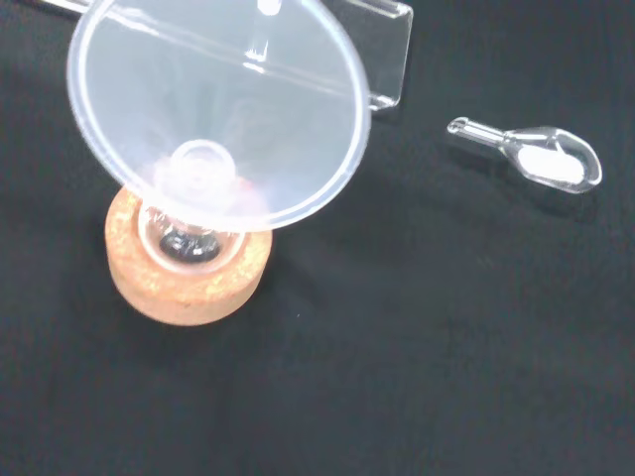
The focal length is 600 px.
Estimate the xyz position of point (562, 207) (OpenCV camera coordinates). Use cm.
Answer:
(15.8, -2.0, 39.9)

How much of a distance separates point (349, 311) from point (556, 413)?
0.123 m

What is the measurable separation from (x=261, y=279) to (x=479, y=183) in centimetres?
16.1

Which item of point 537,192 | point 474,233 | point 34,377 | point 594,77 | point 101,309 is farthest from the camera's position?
point 594,77

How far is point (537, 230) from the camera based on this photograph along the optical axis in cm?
38.4

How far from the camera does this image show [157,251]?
28.4 cm

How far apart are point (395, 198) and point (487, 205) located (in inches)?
2.44

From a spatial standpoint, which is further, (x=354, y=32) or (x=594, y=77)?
(x=594, y=77)

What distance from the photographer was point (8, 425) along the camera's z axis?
0.262m

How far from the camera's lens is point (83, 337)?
0.286 m

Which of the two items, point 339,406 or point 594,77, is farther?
point 594,77

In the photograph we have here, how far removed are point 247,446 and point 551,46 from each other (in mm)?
377

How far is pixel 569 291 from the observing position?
1.209 feet

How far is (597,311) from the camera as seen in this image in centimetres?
36.6

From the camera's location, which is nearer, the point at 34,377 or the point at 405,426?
the point at 34,377

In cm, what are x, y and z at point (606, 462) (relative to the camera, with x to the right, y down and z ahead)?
(15.1, 11.8, 32.2)

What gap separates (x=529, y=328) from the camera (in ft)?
1.144

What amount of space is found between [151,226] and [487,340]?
0.191m

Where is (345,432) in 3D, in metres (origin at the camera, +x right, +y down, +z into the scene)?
(0.012, 0.094, 0.295)

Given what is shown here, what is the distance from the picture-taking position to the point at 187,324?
0.980ft

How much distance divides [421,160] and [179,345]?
19.2 centimetres

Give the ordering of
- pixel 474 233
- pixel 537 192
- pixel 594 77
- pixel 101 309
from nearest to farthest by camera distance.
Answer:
1. pixel 101 309
2. pixel 474 233
3. pixel 537 192
4. pixel 594 77

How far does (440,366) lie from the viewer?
324 millimetres
